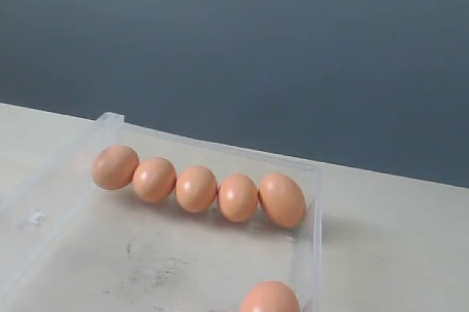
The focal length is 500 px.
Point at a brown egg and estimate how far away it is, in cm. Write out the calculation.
Pixel: (281, 195)
Edge pixels: (266, 175), (298, 224)
Span in the image = √((298 - 266)² + (224 - 175)²) = 59 px
Actual span ≈ 5.7 cm
Depth = focal length · actual span / span in the image = 500 · 5.7 / 59 = 48.3 cm
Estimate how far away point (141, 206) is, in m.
0.518
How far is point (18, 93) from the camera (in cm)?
105.3
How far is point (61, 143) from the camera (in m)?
0.634
